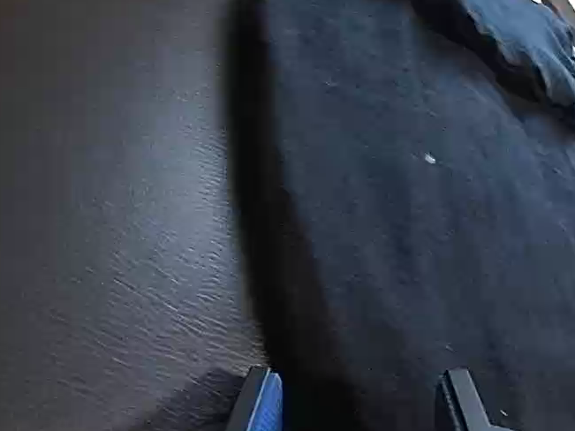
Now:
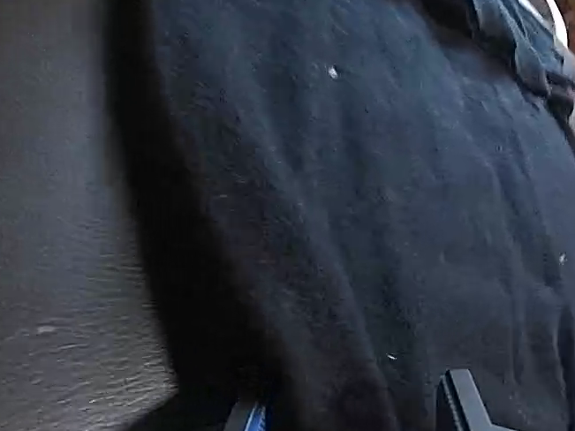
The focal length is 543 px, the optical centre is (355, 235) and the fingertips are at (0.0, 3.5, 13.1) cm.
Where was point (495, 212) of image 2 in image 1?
[574, 273]
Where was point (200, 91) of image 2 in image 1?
[318, 187]
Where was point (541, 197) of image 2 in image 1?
out of view
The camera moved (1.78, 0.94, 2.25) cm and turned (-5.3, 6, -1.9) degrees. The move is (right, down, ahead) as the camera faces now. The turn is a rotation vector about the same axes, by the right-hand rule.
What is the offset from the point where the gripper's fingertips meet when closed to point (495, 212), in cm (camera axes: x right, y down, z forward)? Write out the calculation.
Match in image 1: (574, 273)
Lens distortion: too large to triangulate
Estimated depth ≈ 25.6 cm
Right of the camera = (x − centre x) × depth ÷ focal length = (495 − 355) × 25.6 ÷ 543 = 6.6 cm
Down from the camera = (y − centre y) × depth ÷ focal length = (212 − 235) × 25.6 ÷ 543 = -1.1 cm
Offset = (right, down, depth) − fingertips = (6.6, -1.1, 25.6) − (0.0, 3.5, 13.1) = (6.6, -4.6, 12.5) cm
Between the fingers? no
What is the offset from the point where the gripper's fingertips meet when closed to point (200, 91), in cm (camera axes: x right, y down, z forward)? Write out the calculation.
Match in image 1: (318, 187)
Lens distortion: too large to triangulate
Estimated depth ≈ 14.5 cm
Right of the camera ≈ -4.4 cm
Down from the camera ≈ -4.1 cm
Offset = (right, down, depth) − fingertips = (-4.4, -4.1, 14.5) − (0.0, 3.5, 13.1) = (-4.4, -7.6, 1.4) cm
Between the fingers? no
